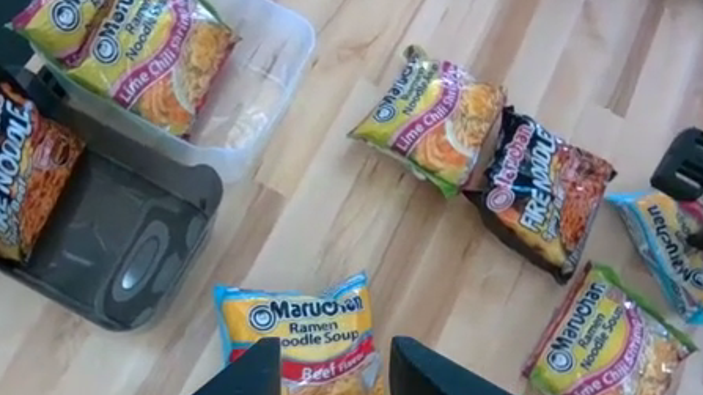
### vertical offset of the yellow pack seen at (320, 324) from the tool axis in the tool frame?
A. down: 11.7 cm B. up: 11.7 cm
A

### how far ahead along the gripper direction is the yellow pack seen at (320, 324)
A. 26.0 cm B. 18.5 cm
A

